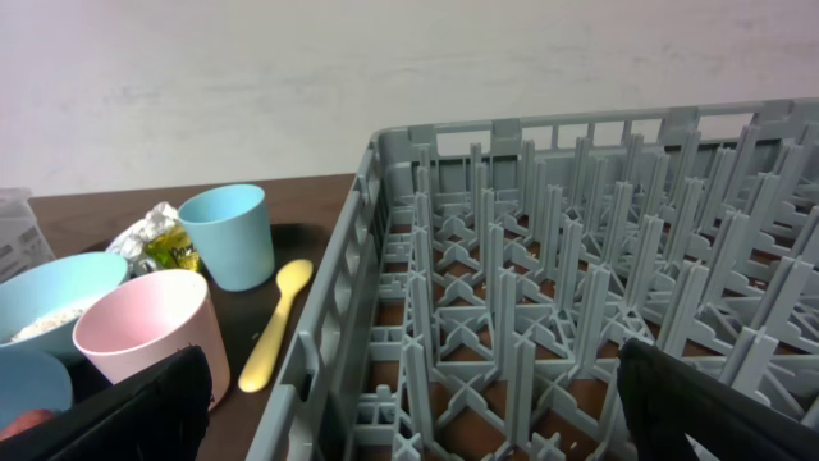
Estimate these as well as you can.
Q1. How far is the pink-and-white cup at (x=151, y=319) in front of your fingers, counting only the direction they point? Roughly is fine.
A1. Approx. 17 centimetres.

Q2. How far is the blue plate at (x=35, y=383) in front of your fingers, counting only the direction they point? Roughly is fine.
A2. Approx. 14 centimetres.

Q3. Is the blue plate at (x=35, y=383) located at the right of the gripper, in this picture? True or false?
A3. false

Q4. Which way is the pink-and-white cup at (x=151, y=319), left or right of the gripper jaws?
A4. Left, that's it.

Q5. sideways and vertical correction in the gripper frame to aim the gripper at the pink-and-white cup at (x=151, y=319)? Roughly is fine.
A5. Move the gripper 18 centimetres to the left and 11 centimetres down.

